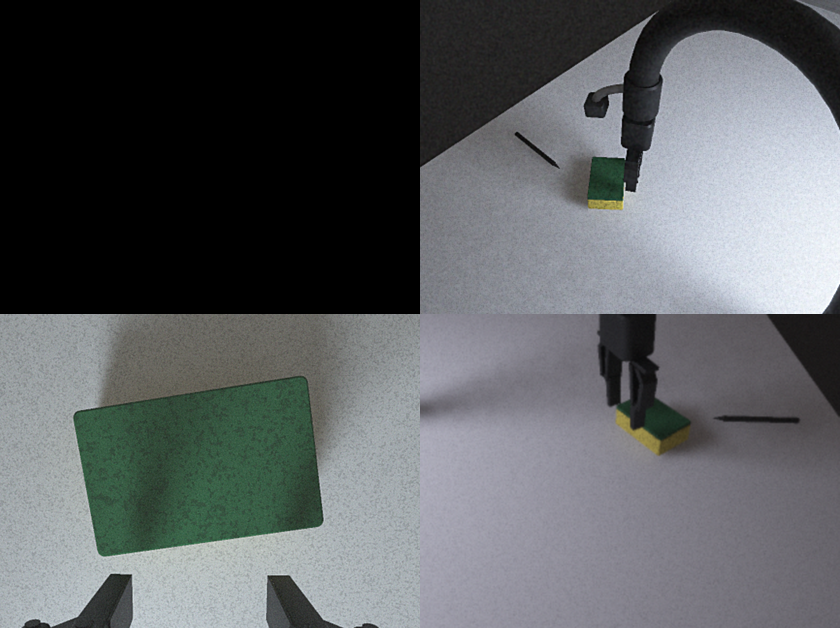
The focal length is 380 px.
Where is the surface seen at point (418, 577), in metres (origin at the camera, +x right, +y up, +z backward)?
(0.116, -0.059, -0.216)

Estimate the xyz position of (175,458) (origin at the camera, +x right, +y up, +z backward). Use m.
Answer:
(-0.016, 0.005, -0.169)

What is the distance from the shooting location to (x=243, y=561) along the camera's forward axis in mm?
212

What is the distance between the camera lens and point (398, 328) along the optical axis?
0.670ft

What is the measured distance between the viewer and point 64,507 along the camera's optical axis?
206 mm

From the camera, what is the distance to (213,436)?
16.8 cm

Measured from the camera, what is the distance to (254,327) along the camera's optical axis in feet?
0.662

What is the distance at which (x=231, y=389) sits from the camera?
0.167m

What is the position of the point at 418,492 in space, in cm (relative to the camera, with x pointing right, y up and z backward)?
(11.2, -1.2, -21.2)

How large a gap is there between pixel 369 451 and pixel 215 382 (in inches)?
3.56

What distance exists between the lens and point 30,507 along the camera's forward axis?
206 mm

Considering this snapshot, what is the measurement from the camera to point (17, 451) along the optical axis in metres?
0.203

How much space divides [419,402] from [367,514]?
0.213 feet

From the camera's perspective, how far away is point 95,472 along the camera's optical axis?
16.8 centimetres
